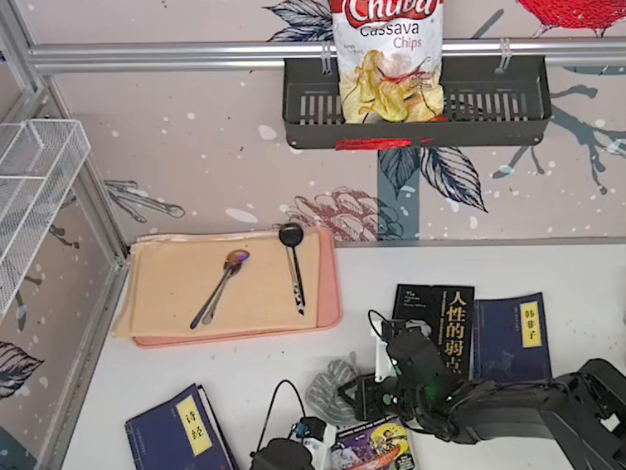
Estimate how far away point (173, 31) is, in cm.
94.5
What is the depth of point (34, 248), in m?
0.804
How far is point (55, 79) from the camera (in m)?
0.992
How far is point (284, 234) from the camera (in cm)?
124.4
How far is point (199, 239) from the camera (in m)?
1.228
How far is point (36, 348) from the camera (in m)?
0.988
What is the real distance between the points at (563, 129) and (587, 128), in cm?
4.7
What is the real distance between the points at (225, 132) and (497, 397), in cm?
70.7
